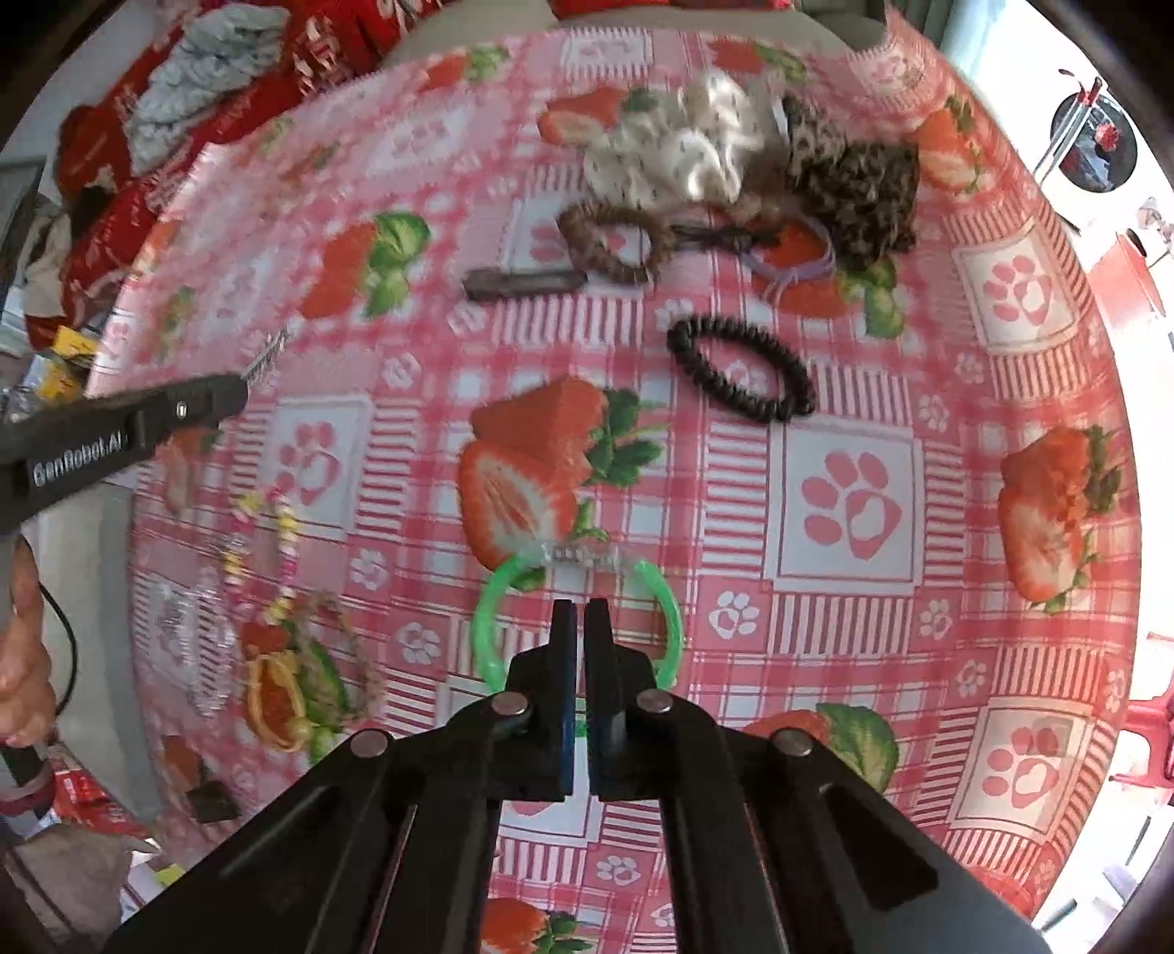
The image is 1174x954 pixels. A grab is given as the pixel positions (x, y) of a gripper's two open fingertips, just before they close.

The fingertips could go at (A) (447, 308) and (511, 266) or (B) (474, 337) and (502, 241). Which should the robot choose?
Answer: B

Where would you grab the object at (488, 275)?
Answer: [[477, 341], [515, 238]]

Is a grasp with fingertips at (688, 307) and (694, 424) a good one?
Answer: Yes

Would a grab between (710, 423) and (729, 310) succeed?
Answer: Yes

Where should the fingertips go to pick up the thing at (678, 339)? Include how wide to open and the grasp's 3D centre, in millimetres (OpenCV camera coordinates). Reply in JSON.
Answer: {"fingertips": [[734, 305], [745, 450]], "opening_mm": 67, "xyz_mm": [68, -53, 173]}

